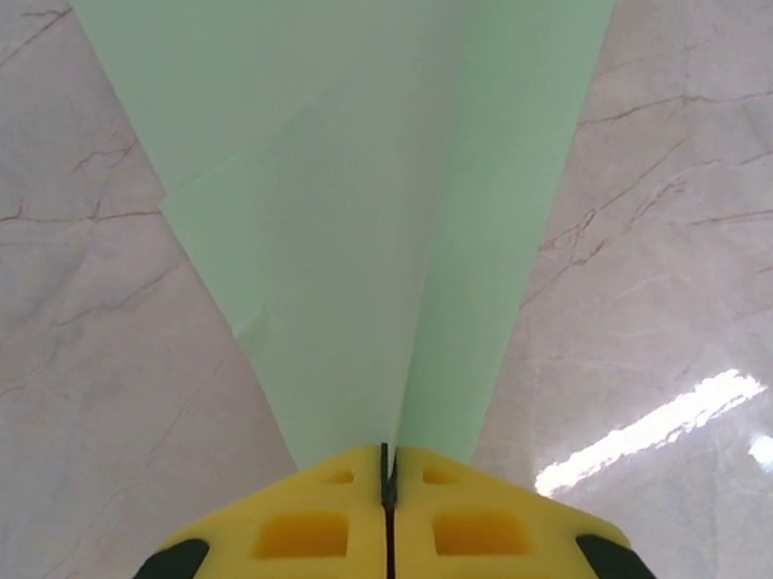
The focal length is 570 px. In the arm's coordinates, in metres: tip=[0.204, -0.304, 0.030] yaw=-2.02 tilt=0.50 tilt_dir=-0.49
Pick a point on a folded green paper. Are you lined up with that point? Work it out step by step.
Folded green paper: at (364, 135)
Where the gripper would land: (387, 451)
Gap right in the image ≈ -0.004 m
Gap up in the image ≈ 0.061 m
Image right, in the arm's axes = (cos(yaw), sin(yaw)) = (cos(-2.02), sin(-2.02)) = (-0.434, -0.901)
Image up, in the arm's axes = (-sin(yaw), cos(yaw)) = (0.901, -0.434)
Move = gap right × image right + gap up × image up = -0.004 × (-0.434, -0.901) + 0.061 × (0.901, -0.434) = (0.057, -0.023) m
Target = tip + move = (0.204, -0.304) + (0.057, -0.023) = (0.261, -0.327) m
Length of the move = √(0.057² + (-0.023)²) = 0.061 m
Lined up (within 0.02 m)? 0.061 ≥ 0.02, so no
